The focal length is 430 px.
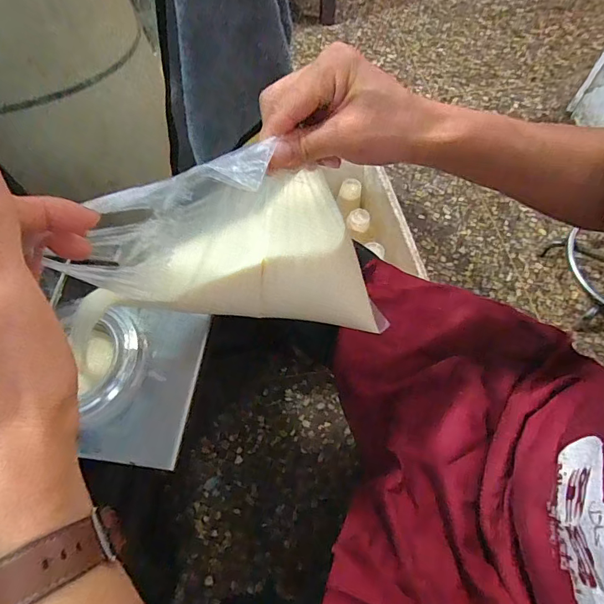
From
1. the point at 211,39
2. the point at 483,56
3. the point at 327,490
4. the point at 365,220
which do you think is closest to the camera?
the point at 211,39

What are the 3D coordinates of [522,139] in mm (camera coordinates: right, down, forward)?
(176, -129, 346)

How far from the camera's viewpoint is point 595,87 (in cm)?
126.2

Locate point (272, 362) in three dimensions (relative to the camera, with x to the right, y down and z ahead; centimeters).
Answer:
(-6.6, 13.7, 98.5)

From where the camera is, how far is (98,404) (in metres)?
0.417

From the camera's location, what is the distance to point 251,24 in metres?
0.355

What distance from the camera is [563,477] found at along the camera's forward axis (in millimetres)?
348

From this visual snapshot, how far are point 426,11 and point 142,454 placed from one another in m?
1.845

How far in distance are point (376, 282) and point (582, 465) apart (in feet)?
0.898

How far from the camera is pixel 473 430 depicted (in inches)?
17.68

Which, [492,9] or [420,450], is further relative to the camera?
[492,9]

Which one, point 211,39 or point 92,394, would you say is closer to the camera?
point 211,39

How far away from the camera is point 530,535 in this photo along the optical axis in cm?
39.8

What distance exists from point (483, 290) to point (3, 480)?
107.7 centimetres

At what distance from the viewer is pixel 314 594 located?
2.491 ft

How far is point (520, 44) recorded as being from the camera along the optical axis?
1550 millimetres

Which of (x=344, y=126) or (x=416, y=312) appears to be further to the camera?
(x=416, y=312)

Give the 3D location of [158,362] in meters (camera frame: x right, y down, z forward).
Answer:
(-0.143, 0.061, 0.434)

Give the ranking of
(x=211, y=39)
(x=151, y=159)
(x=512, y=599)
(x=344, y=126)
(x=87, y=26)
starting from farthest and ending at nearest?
(x=151, y=159)
(x=87, y=26)
(x=512, y=599)
(x=211, y=39)
(x=344, y=126)

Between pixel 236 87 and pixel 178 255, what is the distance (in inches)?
6.27

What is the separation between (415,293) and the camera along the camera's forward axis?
527mm

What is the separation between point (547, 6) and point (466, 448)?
1.916 metres

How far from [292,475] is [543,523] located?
1.896 feet
